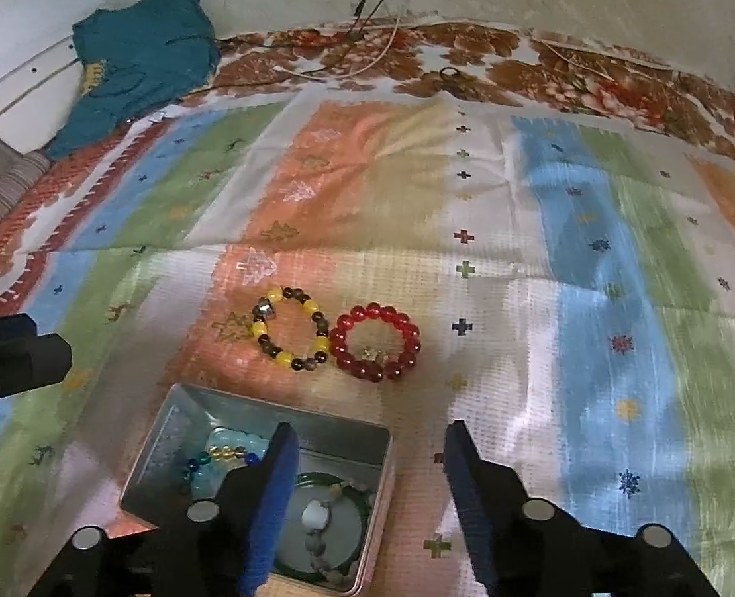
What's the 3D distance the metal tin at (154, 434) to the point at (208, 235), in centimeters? 26.5 cm
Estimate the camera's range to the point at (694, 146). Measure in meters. 0.558 m
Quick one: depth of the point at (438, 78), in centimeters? 68.9 cm
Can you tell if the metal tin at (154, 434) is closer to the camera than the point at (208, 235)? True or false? true
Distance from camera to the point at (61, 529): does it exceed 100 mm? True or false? true
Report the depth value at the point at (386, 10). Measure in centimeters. 81.7 cm
